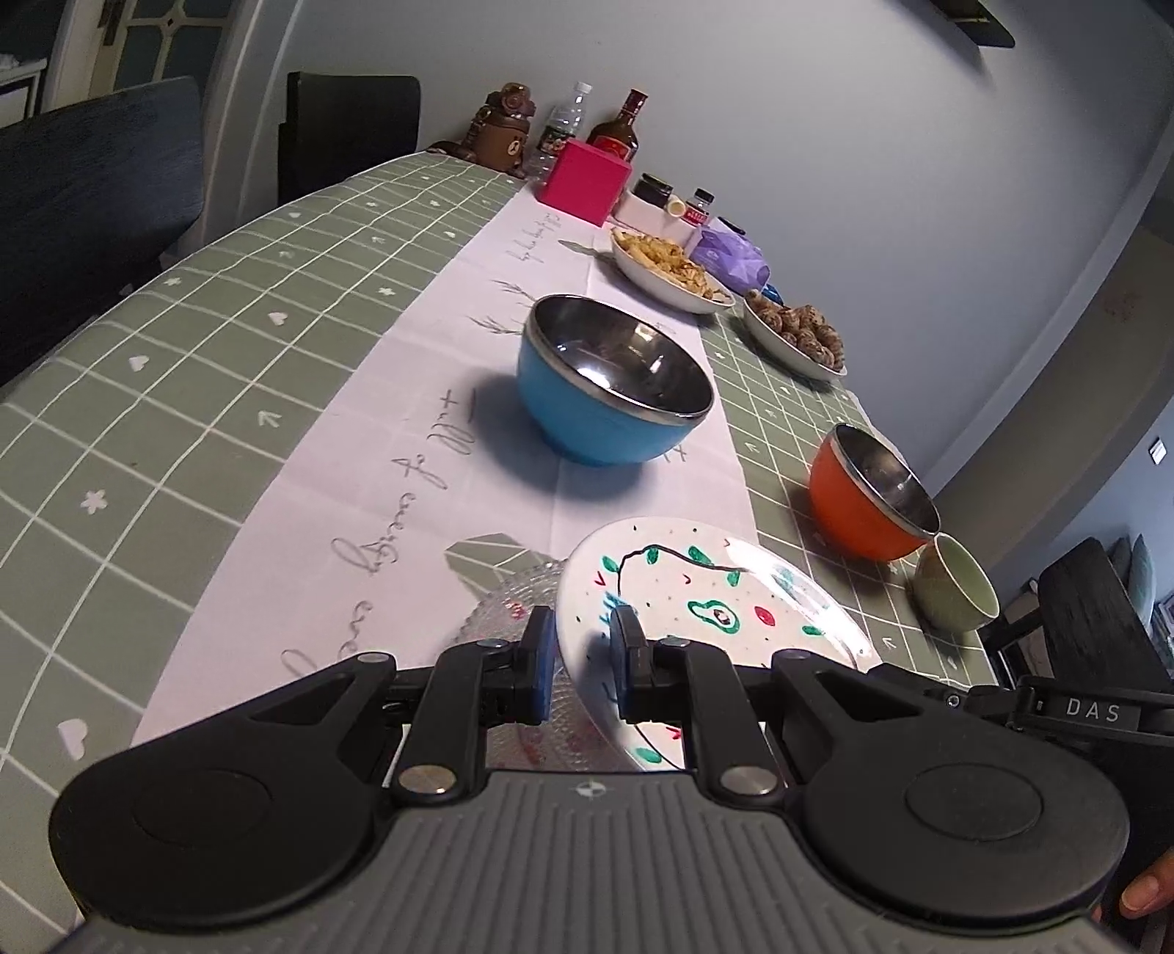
Is it the orange bowl near (874, 511) or the blue steel-lined bowl near (585, 402) that's closer to the camera?
A) the blue steel-lined bowl B) the orange bowl
A
The blue steel-lined bowl near (585, 402) — how wide is it in reality?
A) 11.1cm B) 7.7cm
A
the depth at the white plate near (690, 581)?
A) 9.6cm B) 20.2cm
B
